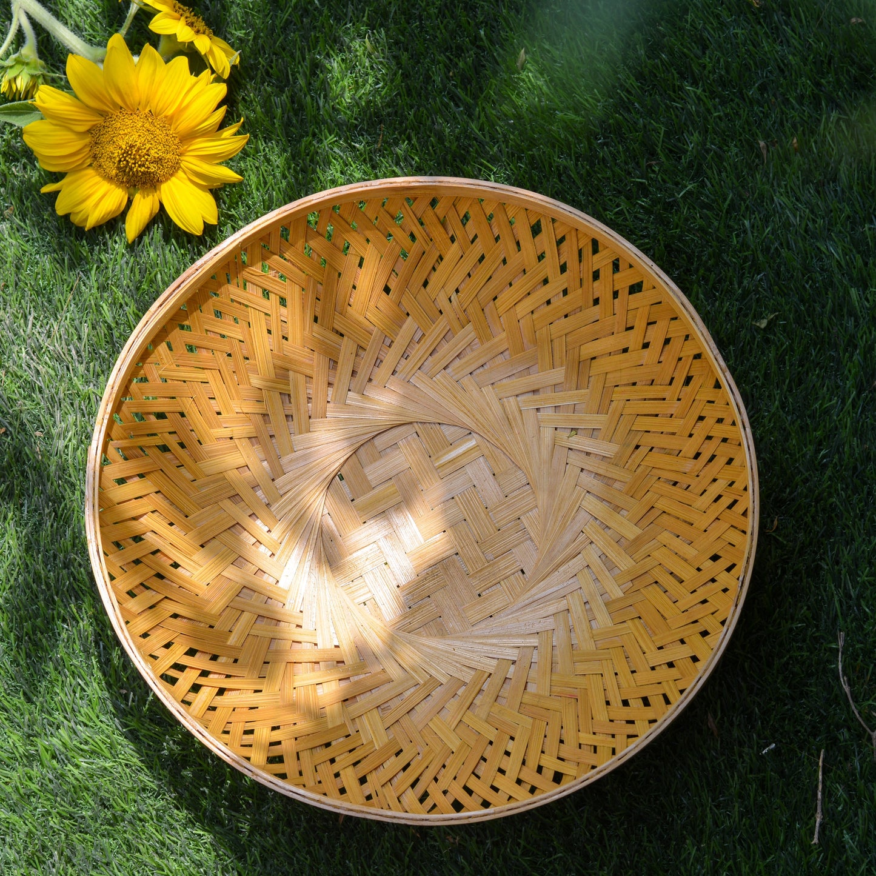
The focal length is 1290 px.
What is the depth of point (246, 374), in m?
0.853
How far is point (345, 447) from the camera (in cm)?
87.2
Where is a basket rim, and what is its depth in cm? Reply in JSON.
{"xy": [331, 197], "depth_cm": 77.0}
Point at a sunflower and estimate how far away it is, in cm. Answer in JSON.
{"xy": [134, 140], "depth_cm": 82.0}
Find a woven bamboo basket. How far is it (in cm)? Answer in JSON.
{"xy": [422, 498], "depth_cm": 86.9}
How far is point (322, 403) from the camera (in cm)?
86.9
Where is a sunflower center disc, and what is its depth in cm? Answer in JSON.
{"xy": [135, 149], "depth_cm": 82.2}
